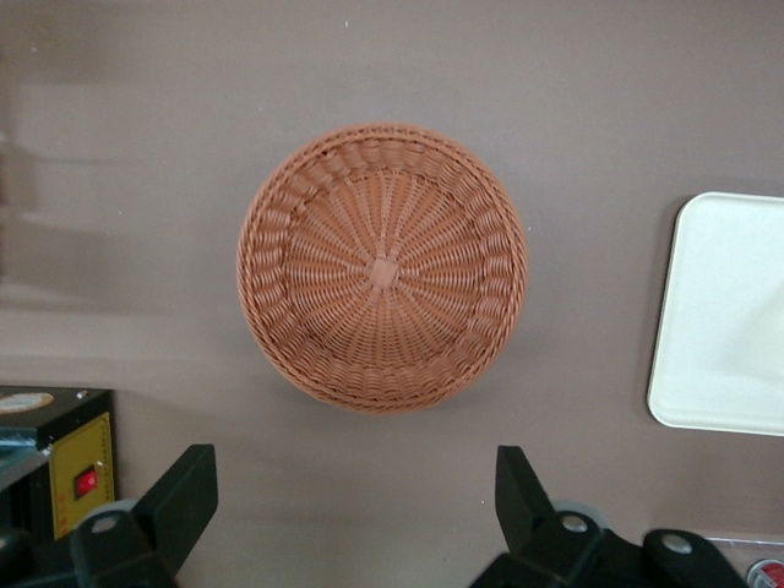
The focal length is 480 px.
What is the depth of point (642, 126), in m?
0.508
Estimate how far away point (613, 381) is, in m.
0.547
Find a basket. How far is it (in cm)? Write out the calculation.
Pixel: (382, 275)
Endpoints: (238, 267), (526, 267)
Size in the image = 526 - 238 = 288 px
Physical size ≈ 29.0 cm
Depth = focal length · physical size / size in the image = 480 · 29.0 / 288 = 48.3 cm
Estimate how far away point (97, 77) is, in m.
0.512
